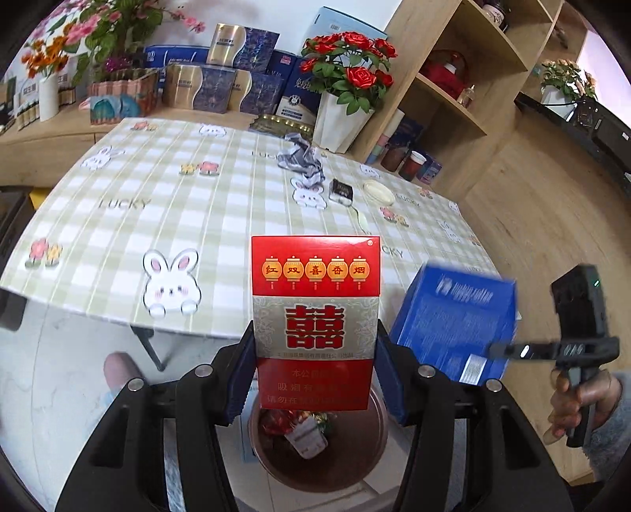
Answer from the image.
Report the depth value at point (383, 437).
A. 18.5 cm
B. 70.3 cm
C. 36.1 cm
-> C. 36.1 cm
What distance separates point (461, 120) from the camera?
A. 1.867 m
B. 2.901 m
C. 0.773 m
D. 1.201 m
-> C. 0.773 m
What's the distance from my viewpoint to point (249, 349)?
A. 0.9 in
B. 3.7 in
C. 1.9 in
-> B. 3.7 in
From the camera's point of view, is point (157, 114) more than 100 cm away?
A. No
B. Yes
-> A. No
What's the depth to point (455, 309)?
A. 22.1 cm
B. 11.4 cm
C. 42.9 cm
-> A. 22.1 cm
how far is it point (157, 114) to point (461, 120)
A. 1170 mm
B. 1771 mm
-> A. 1170 mm
